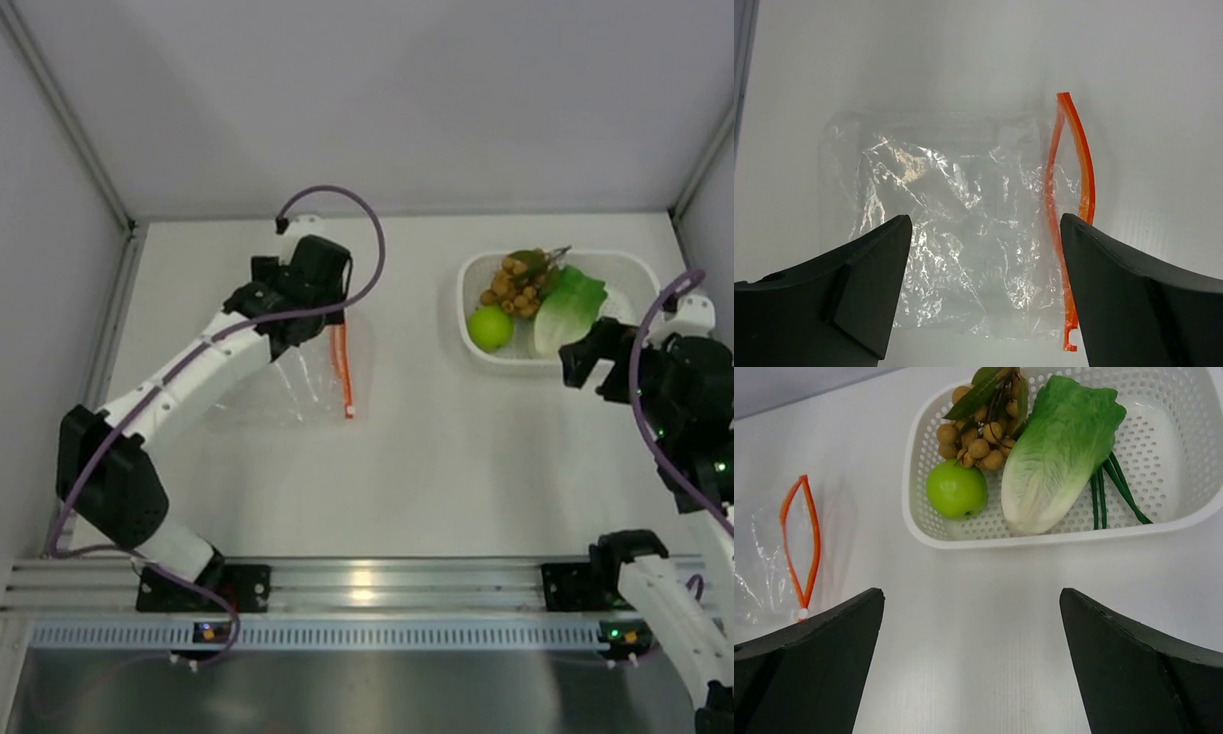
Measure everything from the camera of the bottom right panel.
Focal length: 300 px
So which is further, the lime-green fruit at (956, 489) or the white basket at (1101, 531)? The lime-green fruit lies farther out.
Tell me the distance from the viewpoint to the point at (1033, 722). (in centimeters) 33.6 cm, roughly.
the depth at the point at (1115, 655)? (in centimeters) I'd estimate 9.3 cm.
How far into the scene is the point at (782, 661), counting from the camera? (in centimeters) It's about 7.1 cm away.
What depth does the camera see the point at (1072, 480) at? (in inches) It's about 12.4 in away.
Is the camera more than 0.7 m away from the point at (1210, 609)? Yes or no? No
